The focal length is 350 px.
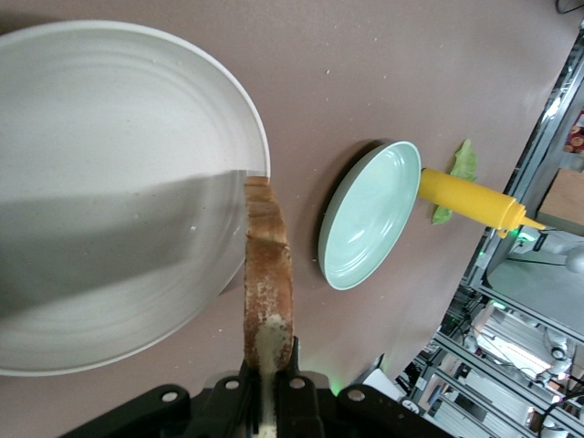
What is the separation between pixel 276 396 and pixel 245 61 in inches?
8.28

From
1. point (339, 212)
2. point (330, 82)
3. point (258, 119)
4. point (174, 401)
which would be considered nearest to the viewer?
point (174, 401)

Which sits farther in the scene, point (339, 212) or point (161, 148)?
point (339, 212)

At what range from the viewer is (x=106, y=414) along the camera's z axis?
0.332 feet

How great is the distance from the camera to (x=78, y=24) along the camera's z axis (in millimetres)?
151

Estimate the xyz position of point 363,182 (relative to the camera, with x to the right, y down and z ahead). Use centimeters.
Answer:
(8.1, -4.7, 42.0)

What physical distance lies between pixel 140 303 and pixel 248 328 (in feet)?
0.500

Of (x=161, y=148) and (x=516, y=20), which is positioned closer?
(x=161, y=148)

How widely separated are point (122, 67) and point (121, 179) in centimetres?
6.0

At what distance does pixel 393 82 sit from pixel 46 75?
336 millimetres

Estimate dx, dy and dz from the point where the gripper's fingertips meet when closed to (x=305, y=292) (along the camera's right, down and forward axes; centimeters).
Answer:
(2.3, 2.6, 28.5)

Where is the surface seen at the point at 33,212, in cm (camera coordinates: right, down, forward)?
(-12.9, -0.5, 17.2)

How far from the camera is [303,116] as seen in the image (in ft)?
1.003

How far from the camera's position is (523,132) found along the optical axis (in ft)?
3.503

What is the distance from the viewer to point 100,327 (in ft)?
0.744

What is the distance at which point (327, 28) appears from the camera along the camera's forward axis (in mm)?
283

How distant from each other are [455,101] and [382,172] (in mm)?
217

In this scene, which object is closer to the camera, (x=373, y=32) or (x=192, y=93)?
(x=192, y=93)

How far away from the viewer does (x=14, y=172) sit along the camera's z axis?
16.0cm

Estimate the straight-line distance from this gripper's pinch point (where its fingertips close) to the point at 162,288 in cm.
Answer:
12.3

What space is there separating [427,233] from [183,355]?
58.4 cm

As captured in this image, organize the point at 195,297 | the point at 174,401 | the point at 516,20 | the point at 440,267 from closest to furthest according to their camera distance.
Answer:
1. the point at 174,401
2. the point at 195,297
3. the point at 516,20
4. the point at 440,267

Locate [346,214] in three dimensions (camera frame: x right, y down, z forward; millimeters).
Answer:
(61, -9, 425)

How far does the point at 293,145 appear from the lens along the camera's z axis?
313 millimetres

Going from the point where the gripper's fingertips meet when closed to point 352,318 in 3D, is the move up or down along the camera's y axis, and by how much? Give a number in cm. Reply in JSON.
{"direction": "down", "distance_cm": 10.6}

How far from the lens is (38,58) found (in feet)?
0.486

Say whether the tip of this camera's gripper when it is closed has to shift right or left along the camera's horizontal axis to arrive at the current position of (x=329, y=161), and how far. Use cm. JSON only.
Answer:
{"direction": "right", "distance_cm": 4.6}
